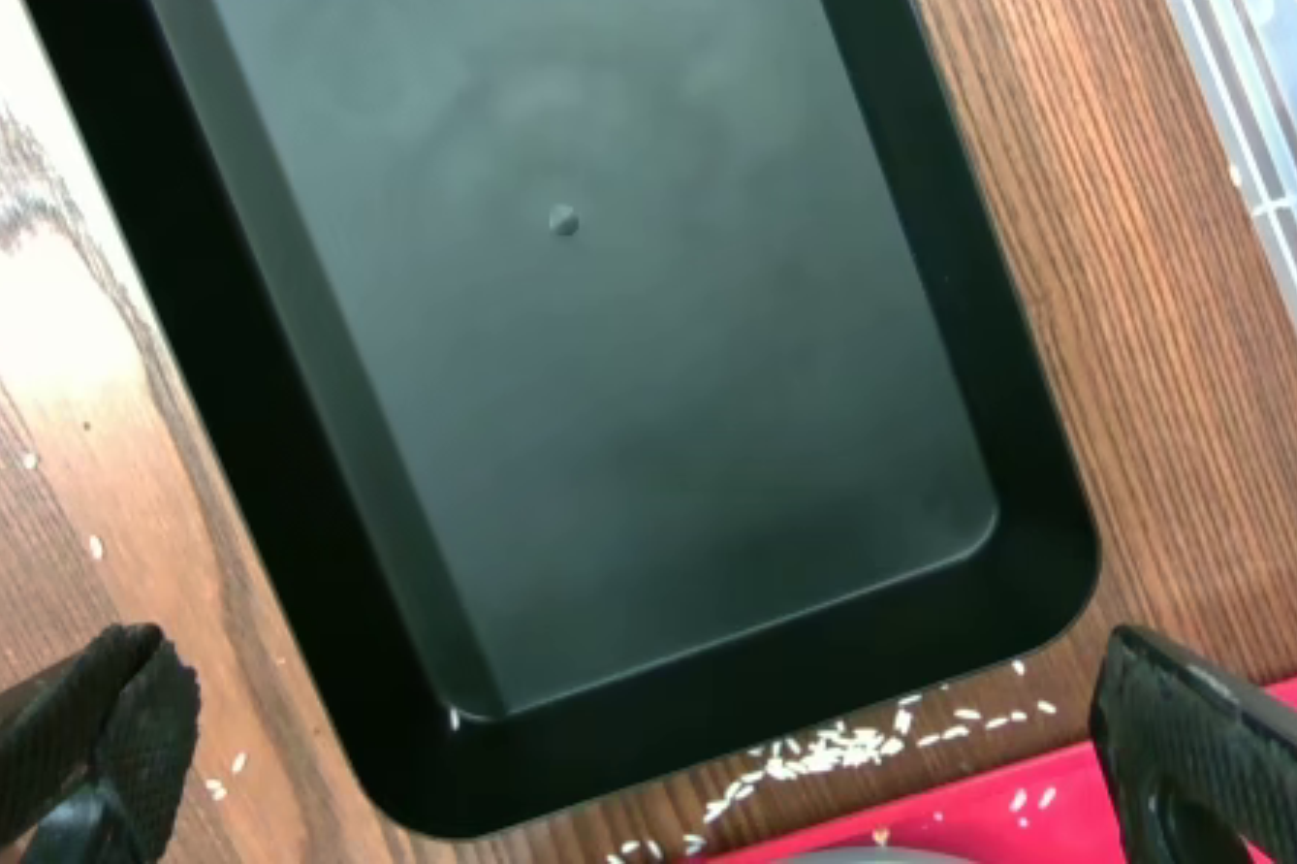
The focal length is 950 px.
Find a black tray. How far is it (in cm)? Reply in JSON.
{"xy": [498, 68], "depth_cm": 25.2}
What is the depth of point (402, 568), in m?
0.27
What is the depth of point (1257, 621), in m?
0.26
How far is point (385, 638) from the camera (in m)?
0.26
